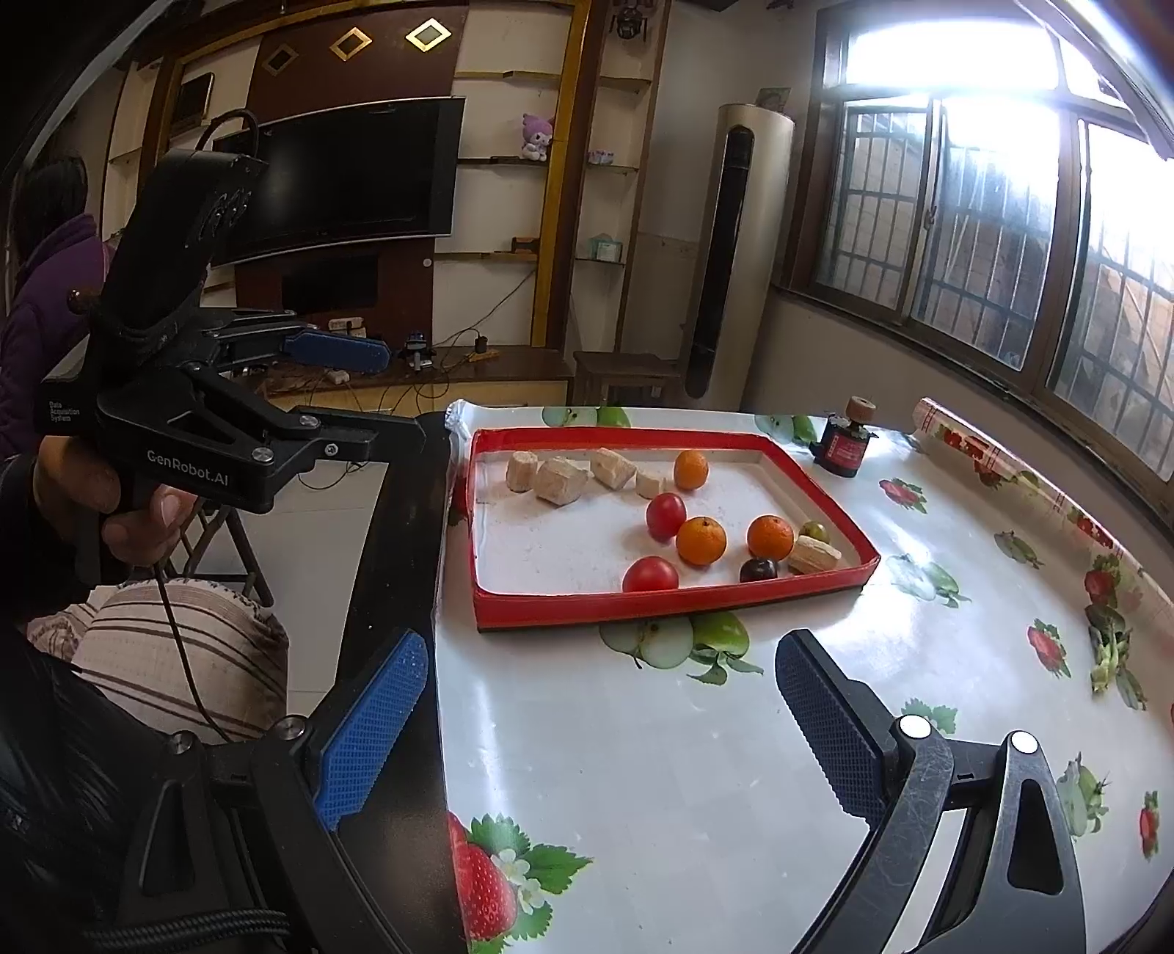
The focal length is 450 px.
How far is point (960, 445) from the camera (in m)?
0.494
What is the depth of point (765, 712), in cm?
22.0
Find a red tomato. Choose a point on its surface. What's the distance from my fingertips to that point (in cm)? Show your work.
Where the fingertips would meet: at (602, 629), depth ≈ 12.9 cm
Red tomato: at (666, 514), depth ≈ 32.2 cm
Forward = object depth - fingertip depth = 32.2 - 12.9 = 19.3 cm
Right of the fingertips ≈ 4.7 cm
Down from the fingertips ≈ -3.0 cm
Distance = √(forward² + right² + down²) = √(19.3² + 4.7² + (-3.0)²) = 20.1 cm
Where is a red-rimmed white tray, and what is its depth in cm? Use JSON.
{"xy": [544, 564], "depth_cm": 29.4}
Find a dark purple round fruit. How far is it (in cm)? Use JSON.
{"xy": [760, 568], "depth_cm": 28.9}
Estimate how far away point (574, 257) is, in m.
1.884
